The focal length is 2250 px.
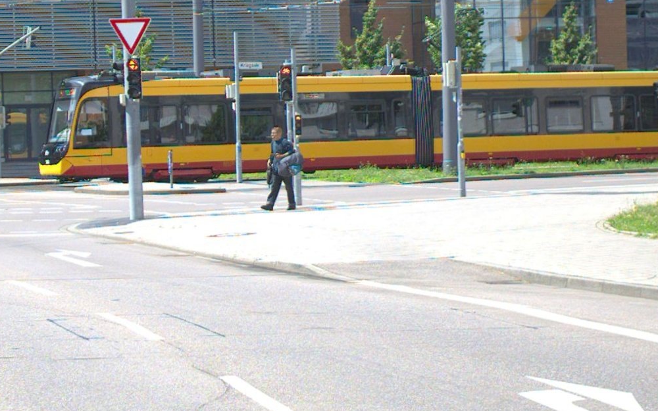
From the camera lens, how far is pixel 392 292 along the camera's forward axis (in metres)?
24.2

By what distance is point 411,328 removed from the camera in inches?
747

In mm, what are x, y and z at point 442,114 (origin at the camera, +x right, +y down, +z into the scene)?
(3775, -3006, 75289)

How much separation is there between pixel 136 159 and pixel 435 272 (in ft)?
144

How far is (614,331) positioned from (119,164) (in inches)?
2042

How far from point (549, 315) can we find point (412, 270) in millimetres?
6723

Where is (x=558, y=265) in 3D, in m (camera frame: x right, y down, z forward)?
(2.67, 0.70, 26.48)

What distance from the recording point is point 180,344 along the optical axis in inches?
694

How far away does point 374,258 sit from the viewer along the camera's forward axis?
94.7 ft

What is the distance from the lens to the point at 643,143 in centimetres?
7874

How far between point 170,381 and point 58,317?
19.6 ft

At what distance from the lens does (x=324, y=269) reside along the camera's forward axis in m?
27.5

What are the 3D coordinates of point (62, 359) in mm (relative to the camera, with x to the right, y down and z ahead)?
(-1938, 1116, 16366)

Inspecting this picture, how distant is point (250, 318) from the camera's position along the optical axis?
20.3 m

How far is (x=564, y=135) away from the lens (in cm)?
7730

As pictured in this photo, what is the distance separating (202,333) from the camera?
61.5 ft

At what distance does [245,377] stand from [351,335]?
3643 millimetres

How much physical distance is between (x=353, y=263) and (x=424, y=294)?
453 centimetres
